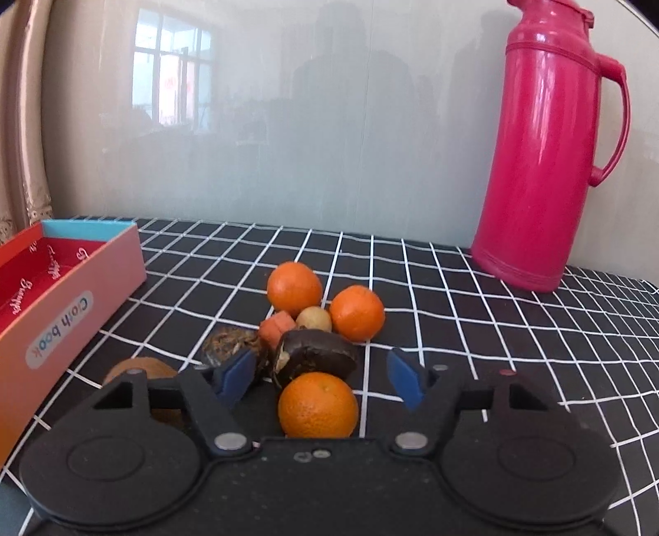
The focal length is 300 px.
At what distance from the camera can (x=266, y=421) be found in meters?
0.16

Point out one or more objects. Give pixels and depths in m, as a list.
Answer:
- tall pink thermos (547, 164): 0.246 m
- kiwi (159, 368): 0.130 m
- dark brown fruit (317, 356): 0.153 m

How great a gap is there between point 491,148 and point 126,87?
57.4 cm

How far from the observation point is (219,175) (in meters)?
0.42

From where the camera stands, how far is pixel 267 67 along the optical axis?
1.098 feet

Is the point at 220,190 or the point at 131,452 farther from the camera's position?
the point at 220,190

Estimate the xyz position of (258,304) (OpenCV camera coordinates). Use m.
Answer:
(-0.053, 0.019, 0.251)

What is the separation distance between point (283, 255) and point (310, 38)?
0.958ft

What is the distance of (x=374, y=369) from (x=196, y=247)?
246 millimetres

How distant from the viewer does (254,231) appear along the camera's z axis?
381mm

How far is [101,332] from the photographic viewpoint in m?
0.20

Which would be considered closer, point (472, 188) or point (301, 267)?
point (301, 267)

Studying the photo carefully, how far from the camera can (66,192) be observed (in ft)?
1.49

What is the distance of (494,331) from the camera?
235mm

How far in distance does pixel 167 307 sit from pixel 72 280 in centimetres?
8.8

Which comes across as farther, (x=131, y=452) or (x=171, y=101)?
(x=171, y=101)

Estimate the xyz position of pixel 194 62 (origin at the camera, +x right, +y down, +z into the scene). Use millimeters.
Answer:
(-187, -318, 335)

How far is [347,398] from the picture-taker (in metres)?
0.14
